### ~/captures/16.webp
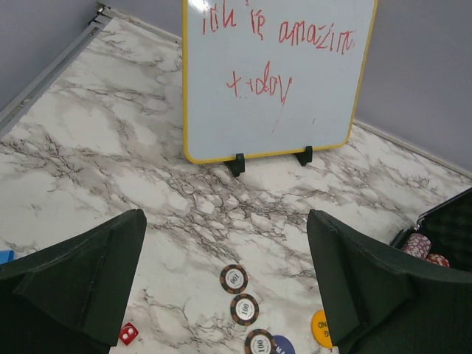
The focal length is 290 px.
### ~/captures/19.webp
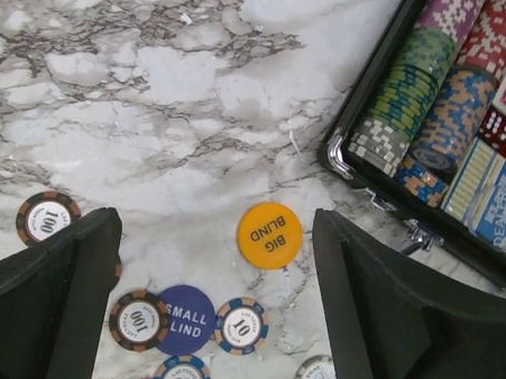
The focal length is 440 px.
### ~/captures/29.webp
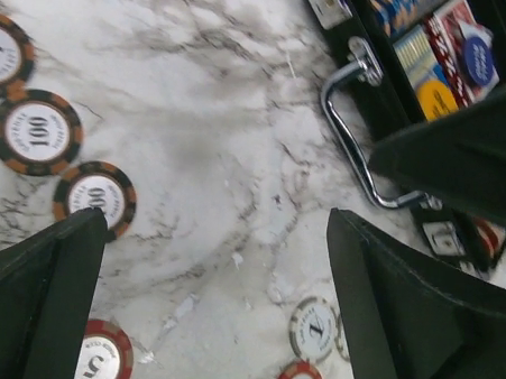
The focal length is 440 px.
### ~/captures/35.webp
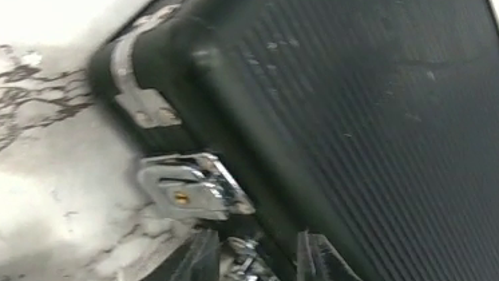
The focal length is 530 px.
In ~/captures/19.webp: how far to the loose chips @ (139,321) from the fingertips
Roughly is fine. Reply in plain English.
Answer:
The loose chips @ (139,321) lie roughly 18 centimeters from the fingertips.
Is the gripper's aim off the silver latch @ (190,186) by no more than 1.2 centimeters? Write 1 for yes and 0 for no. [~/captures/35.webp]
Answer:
0
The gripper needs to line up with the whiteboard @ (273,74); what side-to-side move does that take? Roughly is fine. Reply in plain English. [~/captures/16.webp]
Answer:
The lateral offset of the whiteboard @ (273,74) from the gripper fingertips is 6 centimeters to the right.
